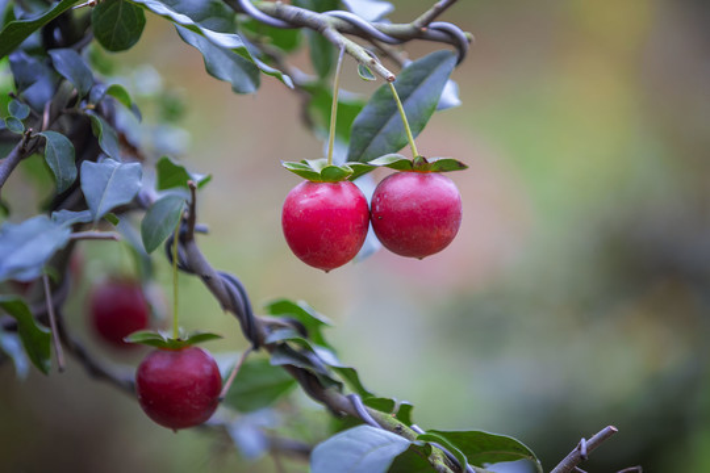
Edge to edge, how wide is the fruit stem at pixel x=334, y=107? Reply in plain English.
The fruit stem at pixel x=334, y=107 measures 0.002 m across.
How wide must the gripper open to fit around the green leaf at pixel x=414, y=103? Reply in plain English.
Measured across, the green leaf at pixel x=414, y=103 comes to 0.017 m.
Quick one: is the red fruit at pixel x=416, y=213 under 0.035 m wide?
yep
I'd like the real length of the fruit stem at pixel x=334, y=107, please. Reply in plain English.
In real life, the fruit stem at pixel x=334, y=107 is about 0.031 m long.
How far would I have to move to get from the fruit stem at pixel x=334, y=107 to the fruit calyx at pixel x=418, y=163 in a straight line? Reply in plain English.
Taking depth into account, the fruit stem at pixel x=334, y=107 and the fruit calyx at pixel x=418, y=163 are 0.027 m apart.
